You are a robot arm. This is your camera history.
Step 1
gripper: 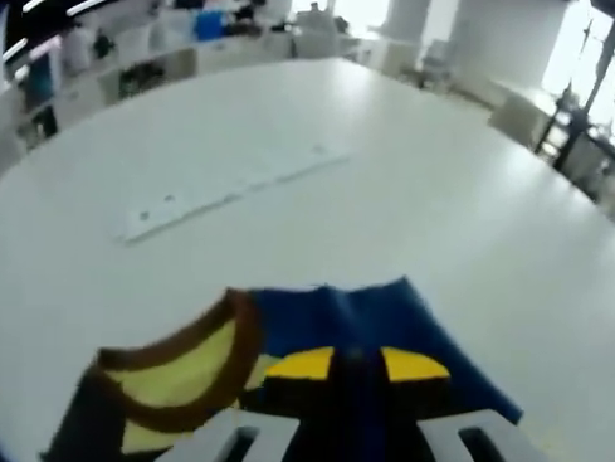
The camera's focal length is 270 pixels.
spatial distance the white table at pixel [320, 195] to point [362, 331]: 153 mm
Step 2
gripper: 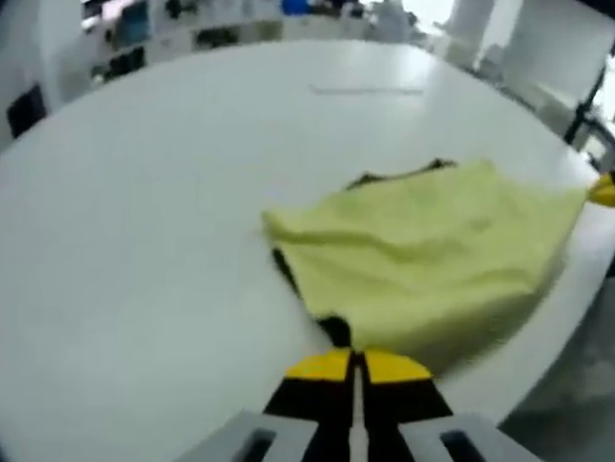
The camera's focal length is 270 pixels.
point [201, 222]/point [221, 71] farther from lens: point [221, 71]
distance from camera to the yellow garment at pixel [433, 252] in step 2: 235 mm
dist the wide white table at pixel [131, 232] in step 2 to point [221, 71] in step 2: 541 mm
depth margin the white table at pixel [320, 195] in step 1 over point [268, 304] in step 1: 96 mm
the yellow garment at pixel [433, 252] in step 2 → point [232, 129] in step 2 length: 334 mm
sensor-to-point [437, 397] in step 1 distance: 62 mm
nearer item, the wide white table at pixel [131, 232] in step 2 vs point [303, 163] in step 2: the wide white table at pixel [131, 232] in step 2
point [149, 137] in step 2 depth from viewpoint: 381 mm
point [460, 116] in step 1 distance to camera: 519 mm
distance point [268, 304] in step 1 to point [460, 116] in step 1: 605 mm
